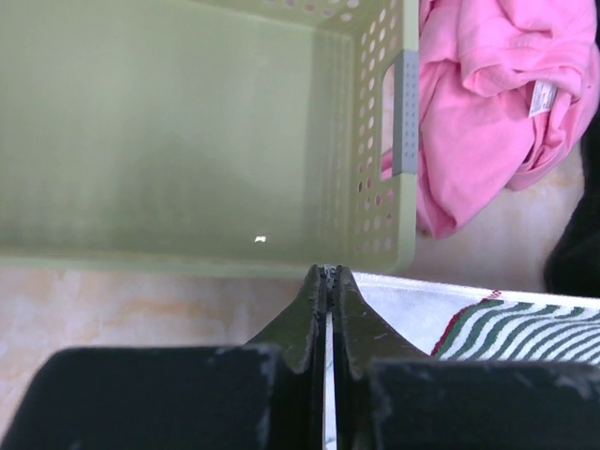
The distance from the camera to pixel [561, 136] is 30.5 centimetres.
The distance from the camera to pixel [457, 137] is 30.7 centimetres.
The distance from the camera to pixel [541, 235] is 35.1 centimetres.
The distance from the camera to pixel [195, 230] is 28.8 centimetres.
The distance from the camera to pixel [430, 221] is 31.6 centimetres.
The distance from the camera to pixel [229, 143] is 30.0 centimetres.
